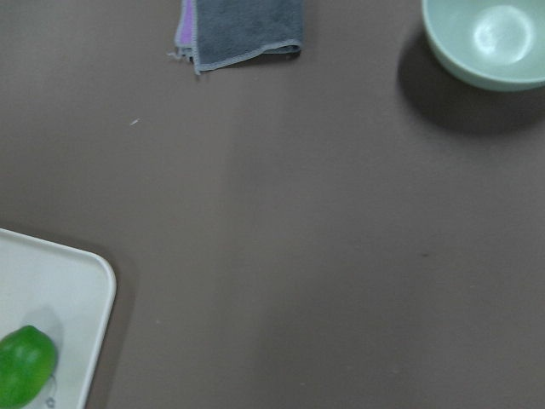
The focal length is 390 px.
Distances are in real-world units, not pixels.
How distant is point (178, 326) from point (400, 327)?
0.629 ft

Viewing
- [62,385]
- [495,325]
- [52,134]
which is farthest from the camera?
[52,134]

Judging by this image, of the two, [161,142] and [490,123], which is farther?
[161,142]

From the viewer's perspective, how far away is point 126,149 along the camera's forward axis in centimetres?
39.9

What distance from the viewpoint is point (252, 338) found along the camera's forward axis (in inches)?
13.31

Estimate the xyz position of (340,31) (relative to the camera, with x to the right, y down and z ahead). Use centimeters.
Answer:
(6.2, -16.1, 36.9)

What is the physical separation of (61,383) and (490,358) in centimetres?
37.5

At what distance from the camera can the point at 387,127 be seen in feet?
1.13

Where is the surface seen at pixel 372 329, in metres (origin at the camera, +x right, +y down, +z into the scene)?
(0.080, 0.102, 0.318)

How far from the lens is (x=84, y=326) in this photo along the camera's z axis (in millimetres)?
374

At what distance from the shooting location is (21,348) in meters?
0.35

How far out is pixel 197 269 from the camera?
1.182ft

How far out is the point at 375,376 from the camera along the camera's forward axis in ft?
1.02

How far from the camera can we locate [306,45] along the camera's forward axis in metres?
0.37

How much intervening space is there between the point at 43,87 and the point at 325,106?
31.5 centimetres

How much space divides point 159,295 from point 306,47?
27.0 cm

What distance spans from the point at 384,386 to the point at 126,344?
0.23 m

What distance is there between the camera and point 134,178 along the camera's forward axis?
1.284ft

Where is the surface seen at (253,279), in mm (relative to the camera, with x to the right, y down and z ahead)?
(-18, 68, 347)

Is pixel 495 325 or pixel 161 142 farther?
pixel 161 142

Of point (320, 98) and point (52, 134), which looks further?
point (52, 134)

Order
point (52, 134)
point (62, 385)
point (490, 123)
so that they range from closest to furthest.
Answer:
point (490, 123) → point (62, 385) → point (52, 134)

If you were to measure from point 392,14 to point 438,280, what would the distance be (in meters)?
0.24
